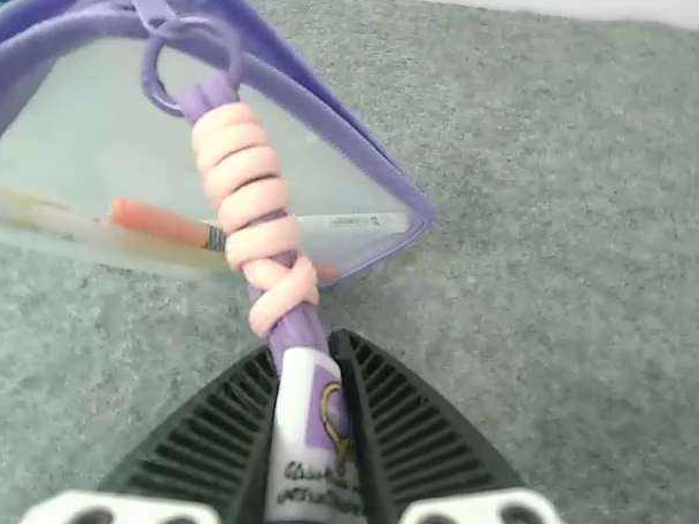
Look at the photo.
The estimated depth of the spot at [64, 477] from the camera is 29.5 cm.
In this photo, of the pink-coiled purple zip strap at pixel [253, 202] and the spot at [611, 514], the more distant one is the spot at [611, 514].
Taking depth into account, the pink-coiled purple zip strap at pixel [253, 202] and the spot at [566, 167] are 29.4 cm apart.
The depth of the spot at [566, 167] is 35.2 cm.
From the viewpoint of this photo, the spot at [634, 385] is 28.1 cm away.
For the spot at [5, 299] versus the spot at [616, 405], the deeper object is the spot at [5, 299].
